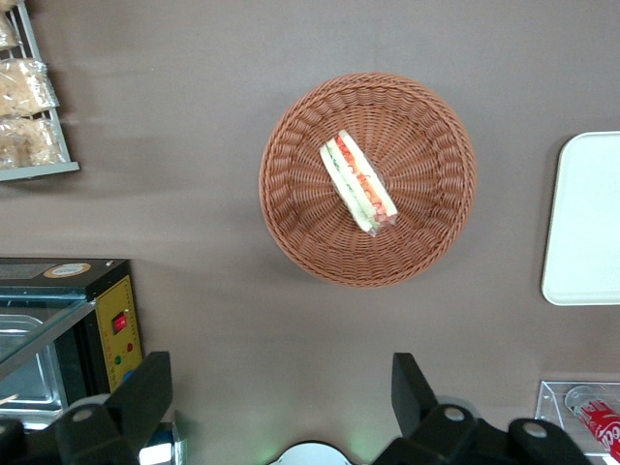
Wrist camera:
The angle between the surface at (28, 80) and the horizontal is 12 degrees.
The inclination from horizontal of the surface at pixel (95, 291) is 88 degrees.
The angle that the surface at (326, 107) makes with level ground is 62 degrees.
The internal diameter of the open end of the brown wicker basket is 27.3 cm.
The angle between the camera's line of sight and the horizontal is 74 degrees.
